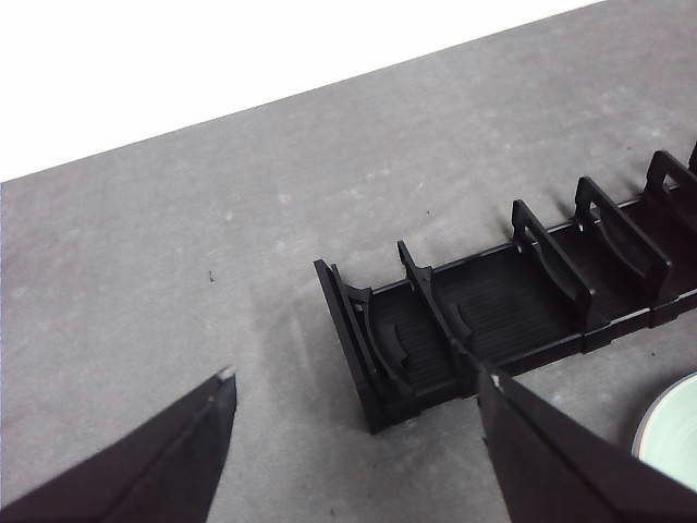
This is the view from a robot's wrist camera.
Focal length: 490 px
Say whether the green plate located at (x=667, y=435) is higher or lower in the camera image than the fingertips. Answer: lower
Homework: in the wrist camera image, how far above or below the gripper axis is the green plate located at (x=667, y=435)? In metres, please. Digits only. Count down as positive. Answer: +0.167
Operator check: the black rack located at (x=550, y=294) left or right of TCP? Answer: right
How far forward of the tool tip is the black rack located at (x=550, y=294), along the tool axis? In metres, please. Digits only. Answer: 0.288
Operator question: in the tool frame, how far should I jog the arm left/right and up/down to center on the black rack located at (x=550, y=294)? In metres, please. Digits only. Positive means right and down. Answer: [+0.167, +0.106]
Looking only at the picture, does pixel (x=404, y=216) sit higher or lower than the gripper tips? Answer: higher
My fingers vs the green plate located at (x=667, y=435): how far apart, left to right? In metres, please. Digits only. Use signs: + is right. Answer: +0.219
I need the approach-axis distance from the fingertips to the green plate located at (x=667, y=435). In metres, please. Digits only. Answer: 0.182
